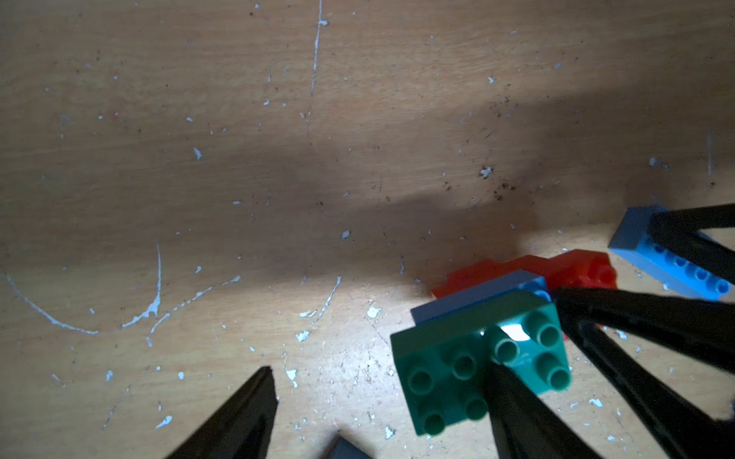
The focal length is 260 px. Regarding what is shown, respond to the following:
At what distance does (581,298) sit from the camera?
0.322 ft

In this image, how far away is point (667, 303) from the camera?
79mm

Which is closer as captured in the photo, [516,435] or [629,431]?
[516,435]

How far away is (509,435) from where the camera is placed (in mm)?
64

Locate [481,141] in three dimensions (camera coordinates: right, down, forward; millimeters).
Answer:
(70, -55, 169)

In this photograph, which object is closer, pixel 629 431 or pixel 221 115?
pixel 221 115

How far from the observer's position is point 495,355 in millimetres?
81

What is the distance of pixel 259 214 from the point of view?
0.17m

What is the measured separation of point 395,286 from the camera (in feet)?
0.56

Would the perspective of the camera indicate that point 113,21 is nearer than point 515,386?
No

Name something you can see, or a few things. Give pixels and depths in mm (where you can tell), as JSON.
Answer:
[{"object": "light blue brick", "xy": [477, 291]}, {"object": "green brick", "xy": [469, 366], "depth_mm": 84}]

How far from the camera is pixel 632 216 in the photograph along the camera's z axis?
0.17 metres

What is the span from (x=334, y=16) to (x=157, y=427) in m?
0.28

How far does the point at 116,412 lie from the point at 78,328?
57mm

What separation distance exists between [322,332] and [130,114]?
6.94 inches

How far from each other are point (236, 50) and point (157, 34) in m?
0.05

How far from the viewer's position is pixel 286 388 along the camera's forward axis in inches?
6.79

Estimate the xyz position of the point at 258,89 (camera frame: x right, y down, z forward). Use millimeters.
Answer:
(-73, -84, 162)
